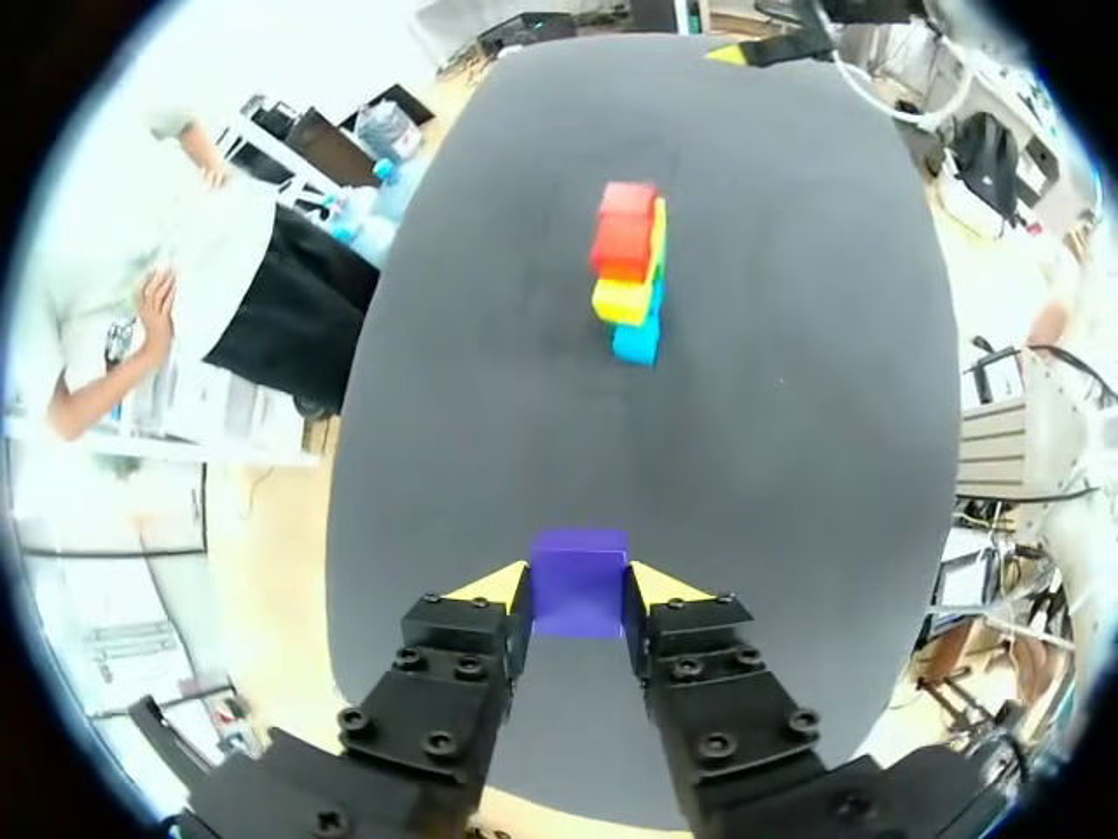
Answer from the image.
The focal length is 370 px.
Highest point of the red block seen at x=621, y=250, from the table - 12 centimetres
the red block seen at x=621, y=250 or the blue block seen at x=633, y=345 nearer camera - The red block
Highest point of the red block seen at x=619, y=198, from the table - 12 centimetres
